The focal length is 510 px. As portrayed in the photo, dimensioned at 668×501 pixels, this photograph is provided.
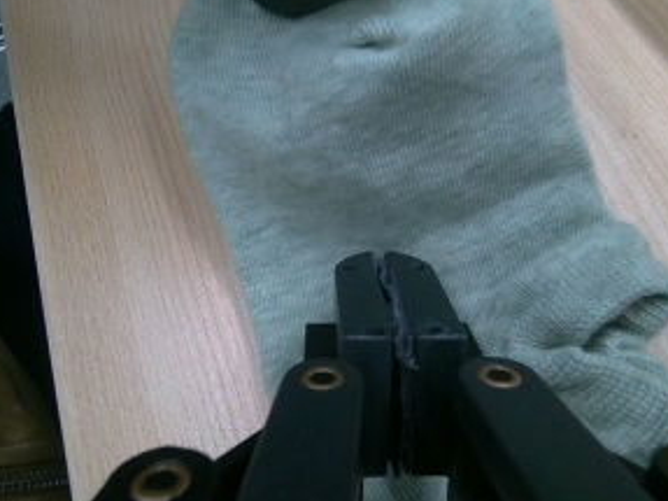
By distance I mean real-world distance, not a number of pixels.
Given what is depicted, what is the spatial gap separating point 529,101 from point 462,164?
1.8 cm

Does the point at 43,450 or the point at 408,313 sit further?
the point at 43,450

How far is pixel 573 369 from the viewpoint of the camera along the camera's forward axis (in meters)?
0.09

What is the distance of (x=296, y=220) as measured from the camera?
106 mm

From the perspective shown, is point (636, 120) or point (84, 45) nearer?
point (636, 120)

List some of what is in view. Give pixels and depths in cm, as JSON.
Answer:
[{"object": "grey-green sock", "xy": [392, 157], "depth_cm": 10.1}]

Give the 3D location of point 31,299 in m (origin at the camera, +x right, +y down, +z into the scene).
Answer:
(-0.119, 0.019, 0.198)

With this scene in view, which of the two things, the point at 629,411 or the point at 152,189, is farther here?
the point at 152,189

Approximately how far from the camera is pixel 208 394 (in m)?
0.11

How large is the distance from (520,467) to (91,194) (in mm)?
130

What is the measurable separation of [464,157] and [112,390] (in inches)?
3.71

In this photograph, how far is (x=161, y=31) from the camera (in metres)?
0.16

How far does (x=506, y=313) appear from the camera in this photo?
0.09 meters

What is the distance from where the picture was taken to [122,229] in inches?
5.28

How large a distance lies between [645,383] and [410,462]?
4.4 cm

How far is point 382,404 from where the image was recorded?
0.07 metres

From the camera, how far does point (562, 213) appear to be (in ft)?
0.31

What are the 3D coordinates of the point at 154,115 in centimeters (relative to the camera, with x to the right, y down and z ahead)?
(-5.2, -3.9, 14.8)
